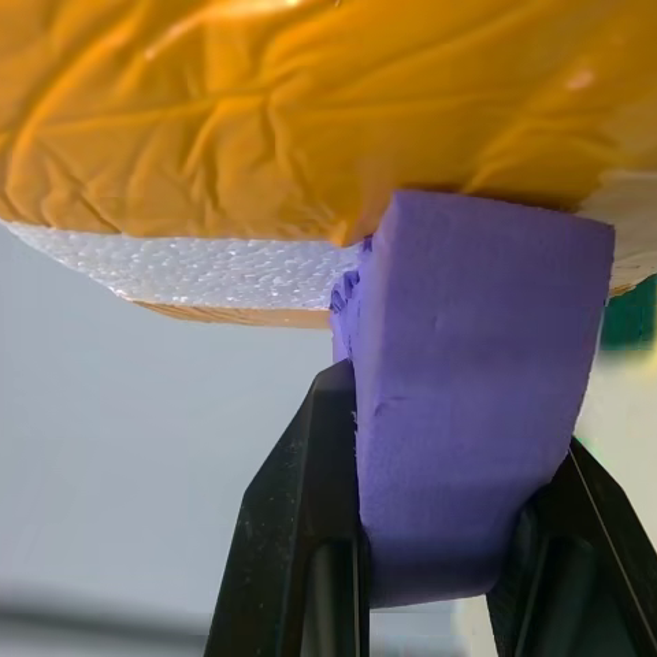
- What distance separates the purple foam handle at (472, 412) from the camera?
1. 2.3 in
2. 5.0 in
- 1. 2.3 in
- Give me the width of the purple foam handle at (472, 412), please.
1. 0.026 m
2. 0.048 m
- 1. 0.026 m
